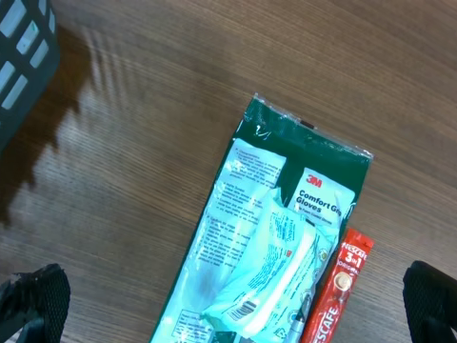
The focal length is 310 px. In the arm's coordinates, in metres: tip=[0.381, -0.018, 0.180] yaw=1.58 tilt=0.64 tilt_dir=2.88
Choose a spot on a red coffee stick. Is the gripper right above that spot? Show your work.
Red coffee stick: pixel (355, 247)
Where the gripper would land: (201, 241)
Error right in the picture ≈ 0.151 m
Error up in the picture ≈ -0.006 m
Picture right, in the arm's axes = (cos(yaw), sin(yaw)) = (cos(1.58), sin(1.58)) = (-0.009, 1.000)
Picture up, in the arm's axes = (-sin(yaw), cos(yaw)) = (-1.000, -0.009)
Move = error right × picture right + error up × picture up = 0.151 × (-0.009, 1.000) + (-0.006) × (-1.000, -0.009) = (0.005, 0.151) m
Goal = tip + move = (0.381, -0.018) + (0.005, 0.151) = (0.386, 0.133) m
Distance to move = √(0.005² + 0.151²) = 0.151 m
Lined up (within 0.02 m)? 0.151 ≥ 0.02, so no
